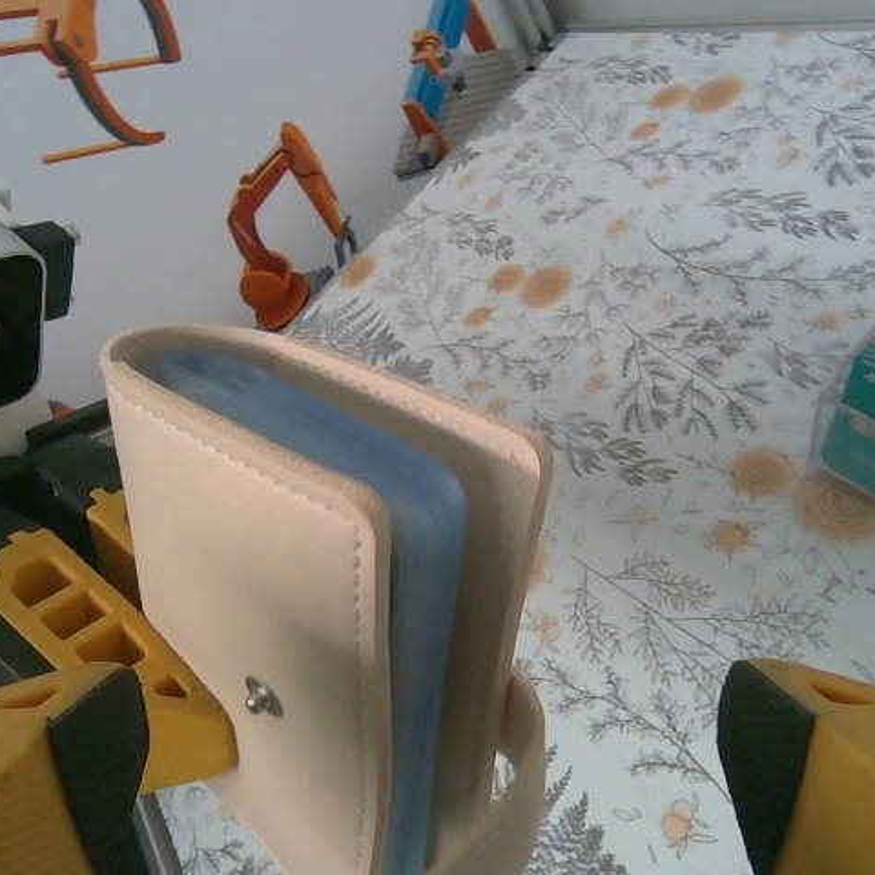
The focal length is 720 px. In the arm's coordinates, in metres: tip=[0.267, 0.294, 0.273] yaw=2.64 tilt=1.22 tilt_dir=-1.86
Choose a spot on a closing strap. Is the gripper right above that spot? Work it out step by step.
Closing strap: at (496, 846)
Spot straight below the gripper: (540, 765)
Gap right in the picture: about -0.012 m
Gap up in the picture: about -0.009 m
Picture right, in the arm's axes = (cos(yaw), sin(yaw)) = (cos(2.64), sin(2.64)) = (-0.877, 0.481)
Picture up, in the arm's axes = (-sin(yaw), cos(yaw)) = (-0.481, -0.877)
Move = gap right * picture right + gap up * picture up = -0.012 * (-0.877, 0.481) + (-0.009) * (-0.481, -0.877) = (0.015, 0.002) m
Goal = tip + move = (0.267, 0.294) + (0.015, 0.002) = (0.282, 0.296) m
Distance to move = sqrt(0.015^2 + 0.002^2) = 0.015 m
Lined up (within 0.02 m)? 0.015 < 0.02, so yes
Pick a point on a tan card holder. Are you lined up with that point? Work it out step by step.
Tan card holder: at (263, 547)
Spot straight below the gripper: (540, 765)
Gap right in the picture: about -0.021 m
Gap up in the picture: about 0.022 m
Picture right, in the arm's axes = (cos(yaw), sin(yaw)) = (cos(2.64), sin(2.64)) = (-0.877, 0.481)
Picture up, in the arm's axes = (-sin(yaw), cos(yaw)) = (-0.481, -0.877)
Move = gap right * picture right + gap up * picture up = -0.021 * (-0.877, 0.481) + 0.022 * (-0.481, -0.877) = (0.008, -0.029) m
Goal = tip + move = (0.267, 0.294) + (0.008, -0.029) = (0.275, 0.265) m
Distance to move = sqrt(0.008^2 + (-0.029)^2) = 0.030 m
Lined up (within 0.02 m)? 0.030 >= 0.02, so no
